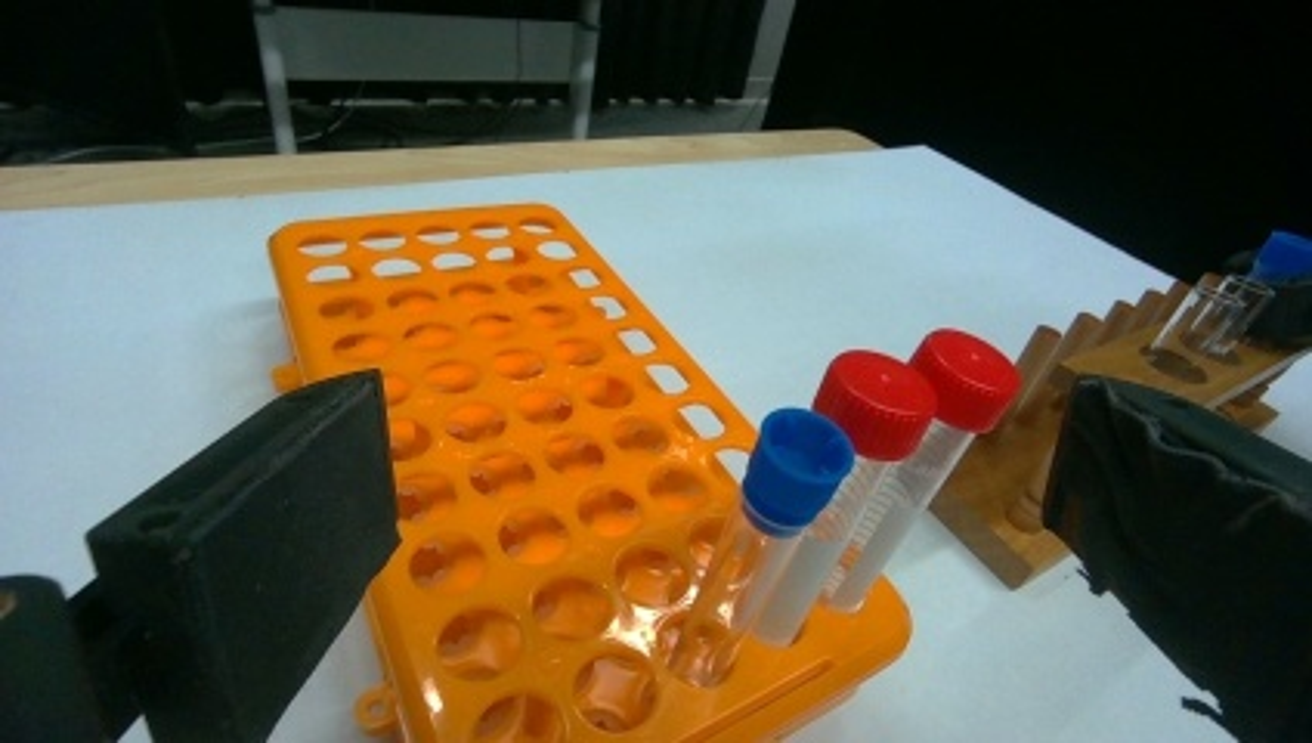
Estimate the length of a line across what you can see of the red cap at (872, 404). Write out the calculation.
Physical span ≈ 1.9 cm
Edge pixels: (823, 379), (922, 429)
Span in the image = √((922 - 823)² + (429 - 379)²) = 111 px
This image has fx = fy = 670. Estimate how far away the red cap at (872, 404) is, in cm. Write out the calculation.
Depth = focal length × physical span / span in the image = 670 × 1.9 / 111 = 11.5 cm
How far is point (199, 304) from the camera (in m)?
0.290
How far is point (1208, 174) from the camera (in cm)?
86.4
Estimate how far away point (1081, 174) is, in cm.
100.4
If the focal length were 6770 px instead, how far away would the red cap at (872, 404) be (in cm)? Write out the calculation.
Depth = focal length × physical span / span in the image = 6770 × 1.9 / 111 = 115.9 cm
